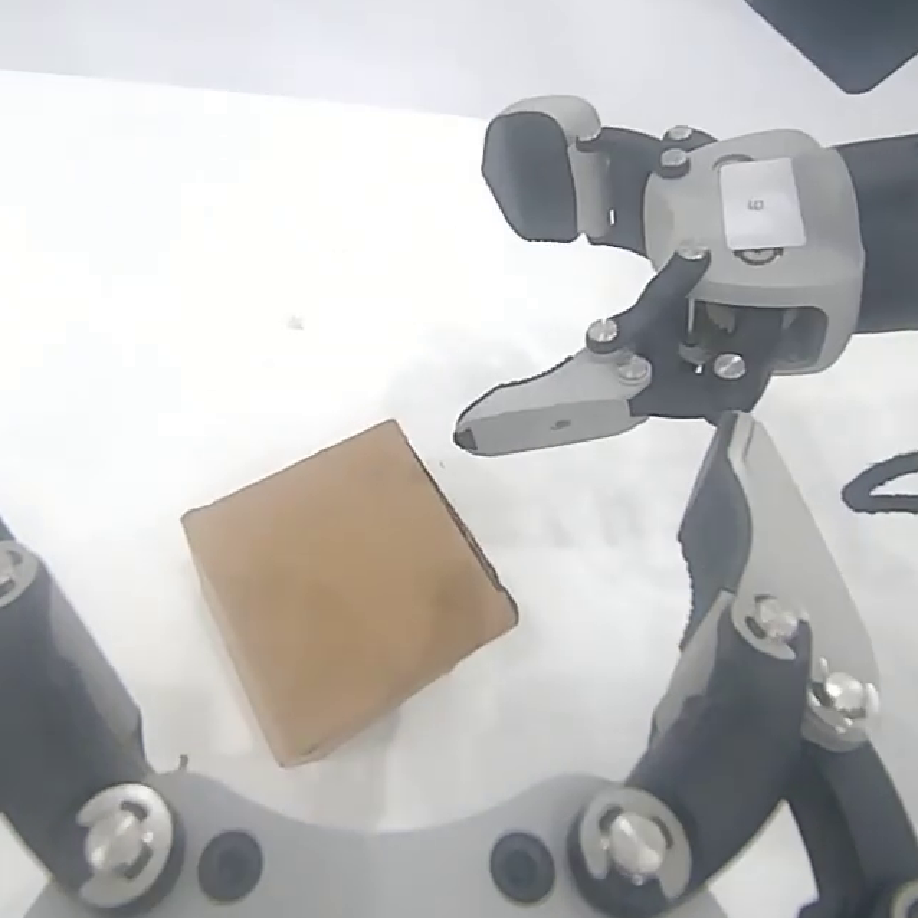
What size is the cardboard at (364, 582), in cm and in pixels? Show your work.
Actual size ≈ 8.2 cm
Opposite edges: (226, 647), (468, 535)
Size in pixels = sqrt((468 - 226)^2 + (647 - 535)^2) = 267 px
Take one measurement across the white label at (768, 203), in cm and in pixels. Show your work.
Actual size ≈ 2.0 cm
Opposite edges: (723, 207), (799, 201)
Size in pixels = sqrt((799 - 723)^2 + (207 - 201)^2) = 76 px
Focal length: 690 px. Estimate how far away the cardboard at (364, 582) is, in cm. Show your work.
Depth = focal length * actual size / size in pixels = 690 * 8.2 / 267 = 21.2 cm
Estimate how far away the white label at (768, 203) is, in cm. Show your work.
Depth = focal length * actual size / size in pixels = 690 * 2.0 / 76 = 18.2 cm
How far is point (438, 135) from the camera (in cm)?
45.9
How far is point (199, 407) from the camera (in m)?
0.328
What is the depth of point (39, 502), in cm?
29.1
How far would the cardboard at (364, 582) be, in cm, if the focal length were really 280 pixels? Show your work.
Depth = focal length * actual size / size in pixels = 280 * 8.2 / 267 = 8.6 cm
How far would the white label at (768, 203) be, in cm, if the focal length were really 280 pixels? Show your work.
Depth = focal length * actual size / size in pixels = 280 * 2.0 / 76 = 7.4 cm
